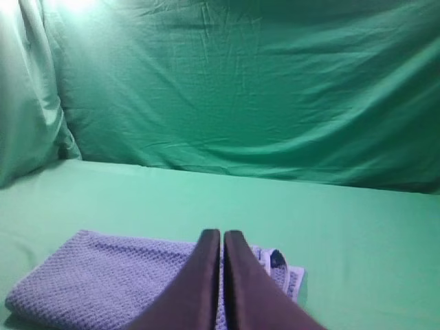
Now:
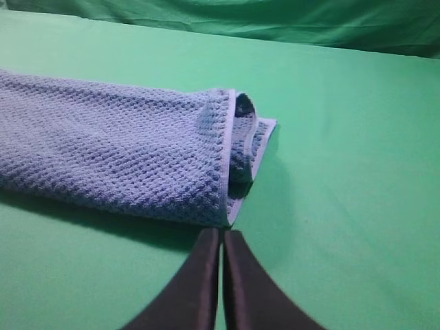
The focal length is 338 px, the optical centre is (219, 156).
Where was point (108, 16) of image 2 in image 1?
[161, 163]
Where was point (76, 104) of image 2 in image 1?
[149, 261]
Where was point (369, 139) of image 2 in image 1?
[382, 286]
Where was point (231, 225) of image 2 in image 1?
out of view
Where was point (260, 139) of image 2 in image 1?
[292, 290]
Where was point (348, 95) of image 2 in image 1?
[362, 239]
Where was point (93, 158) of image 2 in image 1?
hidden
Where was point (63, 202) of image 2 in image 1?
out of view
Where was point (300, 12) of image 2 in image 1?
[316, 158]
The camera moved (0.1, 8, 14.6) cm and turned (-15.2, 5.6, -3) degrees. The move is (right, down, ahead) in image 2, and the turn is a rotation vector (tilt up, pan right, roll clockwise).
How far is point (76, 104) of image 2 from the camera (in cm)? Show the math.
In image 1: (149, 261)
Lens distortion: small
Corrected for the turn = (149, 261) rotated by (15.2, -5.6, 3) degrees = (114, 165)
Disparity in y = 165 − 104 = 61 px
Pixels from centre = 165 − 156 = 9 px
Depth = (focal length × move down − pixels from centre × move ahead) ÷ disparity = (338 × 8 − 9 × 14.6) ÷ 61 = (2704 − 131.4) ÷ 61 = 2572.6 ÷ 61 = 42.2 cm
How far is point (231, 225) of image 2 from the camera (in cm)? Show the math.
In image 1: out of view, so can't triangulate
Depth ≈ 29.2 cm
